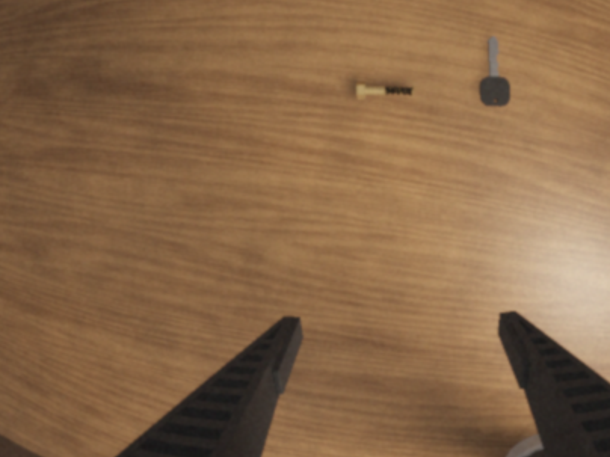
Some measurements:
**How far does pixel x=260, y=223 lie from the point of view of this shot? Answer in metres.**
about 0.362 m

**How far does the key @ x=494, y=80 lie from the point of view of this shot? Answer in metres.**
about 0.288 m

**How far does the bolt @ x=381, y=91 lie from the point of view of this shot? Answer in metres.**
about 0.302 m

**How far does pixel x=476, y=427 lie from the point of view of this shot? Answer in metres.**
about 0.389 m

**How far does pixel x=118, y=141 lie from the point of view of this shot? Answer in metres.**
about 0.365 m

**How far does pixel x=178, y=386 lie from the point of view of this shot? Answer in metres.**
about 0.438 m

